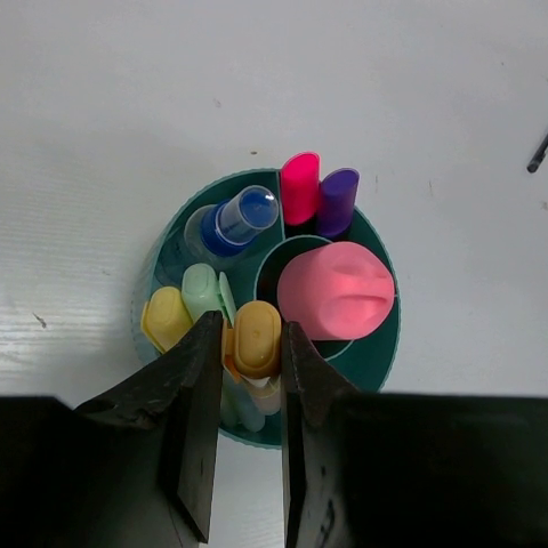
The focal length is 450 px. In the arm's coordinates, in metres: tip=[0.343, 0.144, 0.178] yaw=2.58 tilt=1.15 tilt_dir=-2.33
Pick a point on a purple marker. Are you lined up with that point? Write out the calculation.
Purple marker: pixel (335, 214)
Going straight down, the gripper lands at: (252, 328)
Gap right in the picture: about 0.071 m
Gap up in the picture: about 0.072 m
Picture right, in the arm's axes = (cos(yaw), sin(yaw)) = (cos(2.58), sin(2.58)) = (-0.846, 0.533)
Picture up, in the arm's axes = (-sin(yaw), cos(yaw)) = (-0.533, -0.846)
Move = gap right * picture right + gap up * picture up = 0.071 * (-0.846, 0.533) + 0.072 * (-0.533, -0.846) = (-0.098, -0.023) m
New position = tip + move = (0.343, 0.144) + (-0.098, -0.023) = (0.245, 0.121) m
Distance to move = sqrt((-0.098)^2 + (-0.023)^2) = 0.101 m
Lined up (within 0.02 m)? 0.101 >= 0.02, so no
